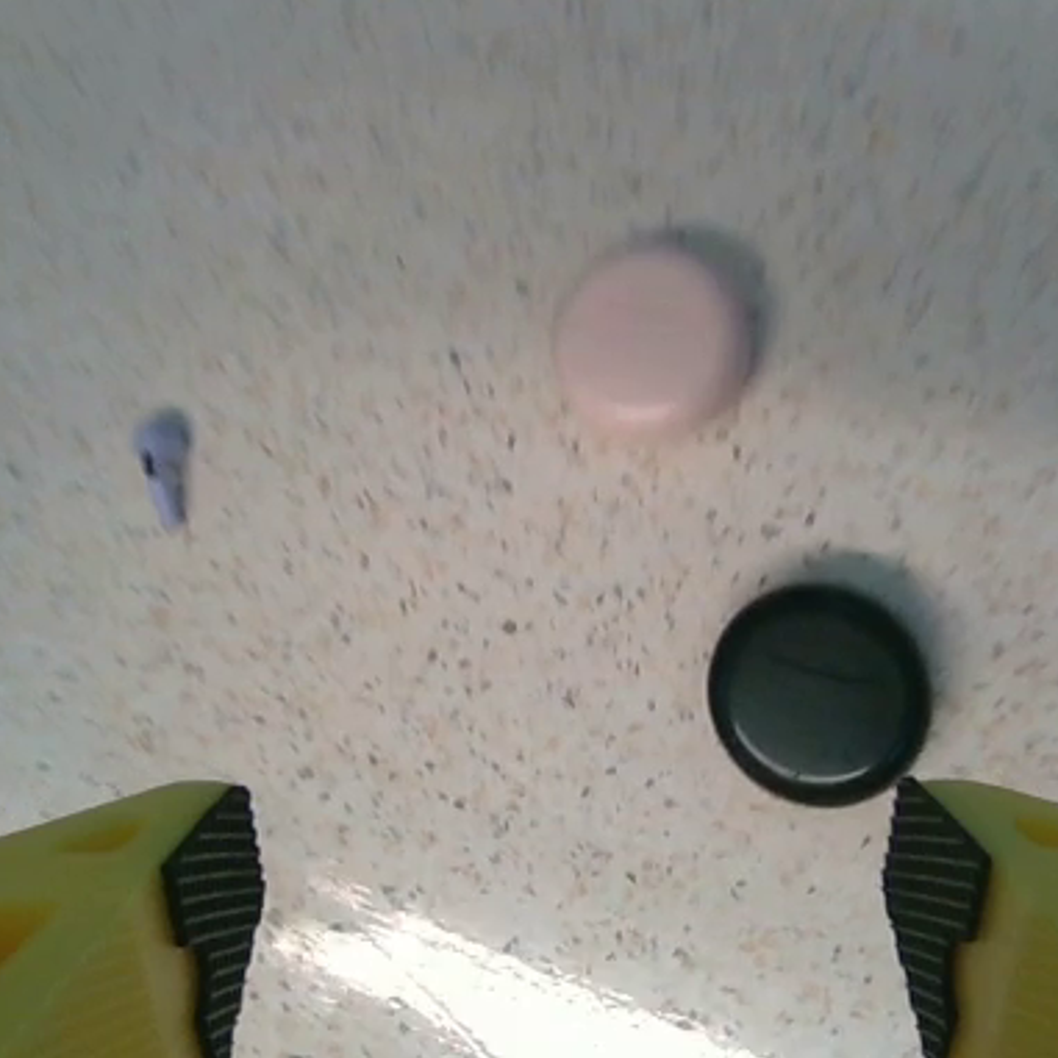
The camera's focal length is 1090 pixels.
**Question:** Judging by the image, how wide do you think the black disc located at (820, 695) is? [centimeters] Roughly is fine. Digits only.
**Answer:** 5

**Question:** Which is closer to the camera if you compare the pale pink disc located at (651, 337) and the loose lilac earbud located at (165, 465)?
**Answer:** pale pink disc

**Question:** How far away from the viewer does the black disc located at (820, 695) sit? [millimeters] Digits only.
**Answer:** 236

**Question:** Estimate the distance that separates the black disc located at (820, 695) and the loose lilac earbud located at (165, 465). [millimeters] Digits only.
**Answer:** 195

